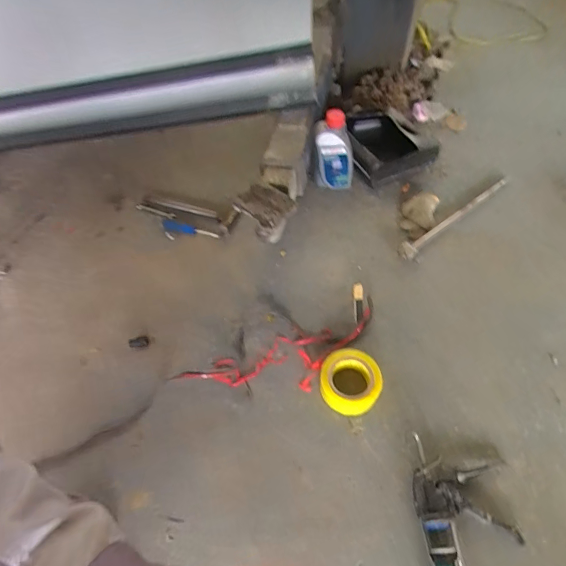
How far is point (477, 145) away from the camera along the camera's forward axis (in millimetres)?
1170

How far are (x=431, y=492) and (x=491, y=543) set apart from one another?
0.352 ft

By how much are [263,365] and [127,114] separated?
21.46 inches

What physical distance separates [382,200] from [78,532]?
967 mm

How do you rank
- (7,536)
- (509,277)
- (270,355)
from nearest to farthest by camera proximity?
(7,536)
(270,355)
(509,277)

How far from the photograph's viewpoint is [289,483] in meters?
0.657

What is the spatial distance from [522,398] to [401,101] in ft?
3.270

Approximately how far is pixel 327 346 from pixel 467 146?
2.713 feet

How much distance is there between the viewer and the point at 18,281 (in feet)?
3.101

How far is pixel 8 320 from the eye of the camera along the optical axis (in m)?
0.883

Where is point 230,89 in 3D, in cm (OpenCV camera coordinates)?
(-9.1, -33.8, 65.7)

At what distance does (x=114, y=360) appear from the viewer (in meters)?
0.794

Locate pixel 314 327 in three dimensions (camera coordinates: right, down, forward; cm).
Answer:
(6.9, 9.7, 82.3)

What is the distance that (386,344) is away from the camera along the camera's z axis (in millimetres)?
795

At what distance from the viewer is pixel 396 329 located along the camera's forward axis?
2.684 feet

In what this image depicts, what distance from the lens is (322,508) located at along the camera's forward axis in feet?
2.111

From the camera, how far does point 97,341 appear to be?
0.824 metres

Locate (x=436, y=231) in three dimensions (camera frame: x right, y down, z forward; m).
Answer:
(0.390, -0.130, 0.954)

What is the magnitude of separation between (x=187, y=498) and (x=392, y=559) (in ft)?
1.142

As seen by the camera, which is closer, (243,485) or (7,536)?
(7,536)

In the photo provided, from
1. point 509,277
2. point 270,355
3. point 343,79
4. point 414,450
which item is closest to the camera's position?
point 414,450

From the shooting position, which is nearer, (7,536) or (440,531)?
(7,536)

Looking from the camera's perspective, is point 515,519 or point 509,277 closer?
point 515,519
